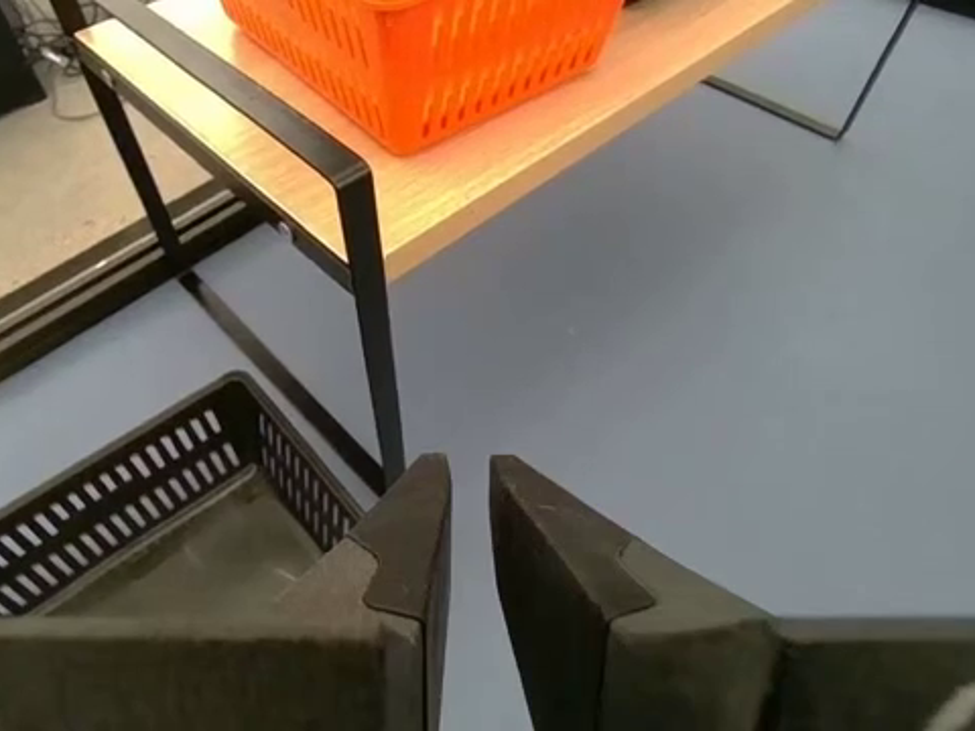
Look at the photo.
Checking alignment with the black basket near (139, 530): does the arm go left or right?
Hmm, left.
The black basket near (139, 530): how far in front of the fingers, along the direction the hand points?
Roughly 0.151 m ahead of the tips.
What vertical correction in the tool frame aligns the tool tip with the black basket near (139, 530)?
That's 0.109 m down, gripper frame.
